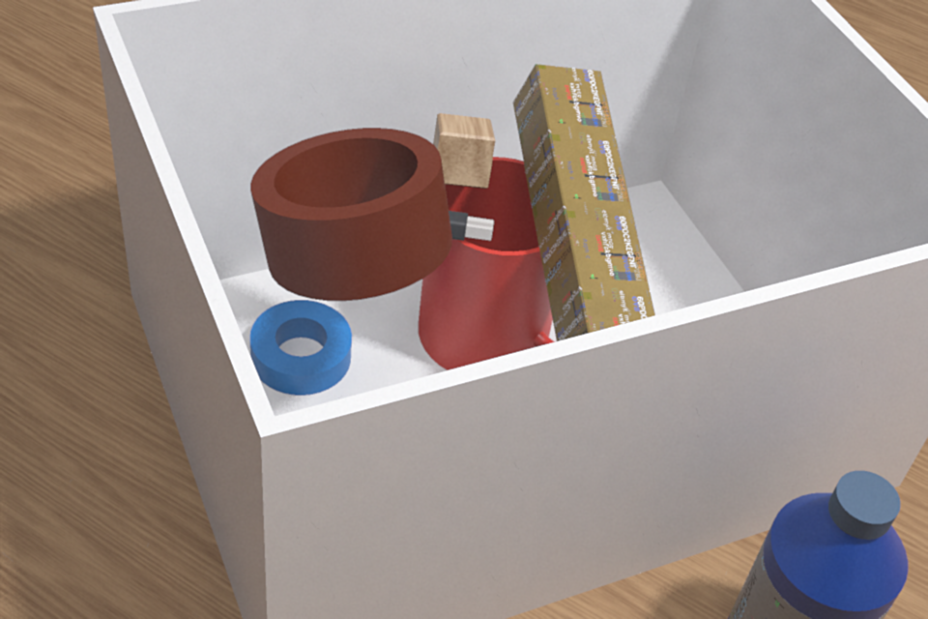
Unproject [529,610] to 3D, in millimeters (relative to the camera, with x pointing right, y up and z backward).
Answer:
(36, -166, -722)

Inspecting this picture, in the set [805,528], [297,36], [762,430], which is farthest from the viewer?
[297,36]

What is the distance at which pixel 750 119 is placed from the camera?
0.848m

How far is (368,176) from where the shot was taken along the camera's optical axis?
729 mm

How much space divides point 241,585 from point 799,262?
1.322ft

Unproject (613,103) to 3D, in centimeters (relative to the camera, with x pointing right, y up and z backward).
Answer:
(10.2, 14.0, -89.5)

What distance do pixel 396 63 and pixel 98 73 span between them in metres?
0.321

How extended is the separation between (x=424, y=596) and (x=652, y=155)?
41.7cm

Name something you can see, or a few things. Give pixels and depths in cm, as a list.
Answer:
- box (580,202): 72.5 cm
- block (465,149): 75.6 cm

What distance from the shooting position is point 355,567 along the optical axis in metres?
0.613

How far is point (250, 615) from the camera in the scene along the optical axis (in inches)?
26.30

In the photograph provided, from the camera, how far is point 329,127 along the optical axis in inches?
31.82

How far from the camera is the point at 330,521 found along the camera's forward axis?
577 mm

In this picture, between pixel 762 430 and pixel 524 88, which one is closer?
pixel 762 430

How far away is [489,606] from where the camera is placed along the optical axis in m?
0.699

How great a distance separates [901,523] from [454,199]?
13.10 inches

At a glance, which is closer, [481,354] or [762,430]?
[762,430]

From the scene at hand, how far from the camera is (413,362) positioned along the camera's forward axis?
0.832 meters
